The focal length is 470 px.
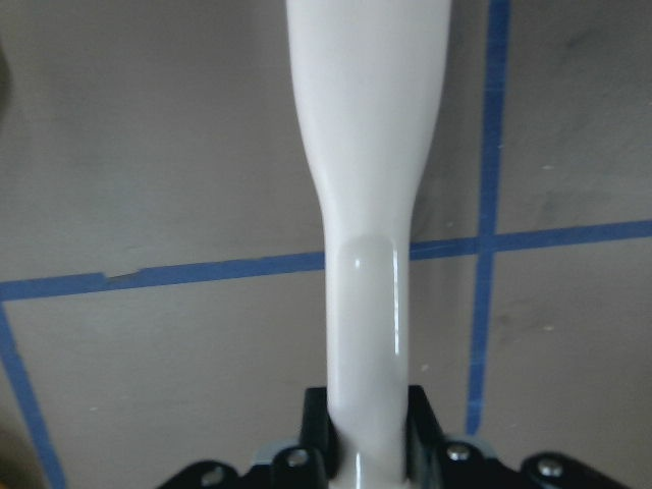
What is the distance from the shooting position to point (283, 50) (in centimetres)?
20.0

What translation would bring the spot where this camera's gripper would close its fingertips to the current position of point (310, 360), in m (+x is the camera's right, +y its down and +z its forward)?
(-0.022, 0.005, 0.099)

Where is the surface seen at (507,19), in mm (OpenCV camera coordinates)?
(79, -99, 207)

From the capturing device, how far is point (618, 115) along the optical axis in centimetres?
22.9

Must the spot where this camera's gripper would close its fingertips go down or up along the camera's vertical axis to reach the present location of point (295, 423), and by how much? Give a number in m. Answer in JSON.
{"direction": "down", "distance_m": 0.045}

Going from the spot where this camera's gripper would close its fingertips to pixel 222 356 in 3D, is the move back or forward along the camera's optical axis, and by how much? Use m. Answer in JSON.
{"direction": "forward", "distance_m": 0.091}

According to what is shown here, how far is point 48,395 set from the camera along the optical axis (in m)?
0.247

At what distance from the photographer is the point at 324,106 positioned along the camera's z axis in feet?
0.380

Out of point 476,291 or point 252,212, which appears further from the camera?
point 476,291

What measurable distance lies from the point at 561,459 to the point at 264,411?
190 millimetres

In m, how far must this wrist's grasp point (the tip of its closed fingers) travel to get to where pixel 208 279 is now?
0.110

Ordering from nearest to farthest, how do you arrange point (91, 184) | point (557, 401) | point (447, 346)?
point (91, 184) < point (447, 346) < point (557, 401)

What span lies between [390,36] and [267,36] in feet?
0.334

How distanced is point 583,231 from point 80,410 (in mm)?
284

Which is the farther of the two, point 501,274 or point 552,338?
point 552,338

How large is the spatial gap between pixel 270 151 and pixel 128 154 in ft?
0.203

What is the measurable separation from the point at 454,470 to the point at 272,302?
5.88 inches

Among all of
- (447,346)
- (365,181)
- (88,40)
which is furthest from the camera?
(447,346)

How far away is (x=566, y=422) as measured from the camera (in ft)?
0.983

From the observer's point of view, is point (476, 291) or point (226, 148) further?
point (476, 291)

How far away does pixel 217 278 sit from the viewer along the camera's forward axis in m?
0.234

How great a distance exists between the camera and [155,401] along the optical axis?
25.7cm

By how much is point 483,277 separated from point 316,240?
9.3 centimetres

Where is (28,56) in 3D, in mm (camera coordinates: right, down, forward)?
(-120, -76, 189)

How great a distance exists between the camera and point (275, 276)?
0.238 metres

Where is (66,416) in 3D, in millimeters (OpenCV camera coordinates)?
(-140, 91, 253)

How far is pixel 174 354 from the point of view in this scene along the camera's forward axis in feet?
0.811
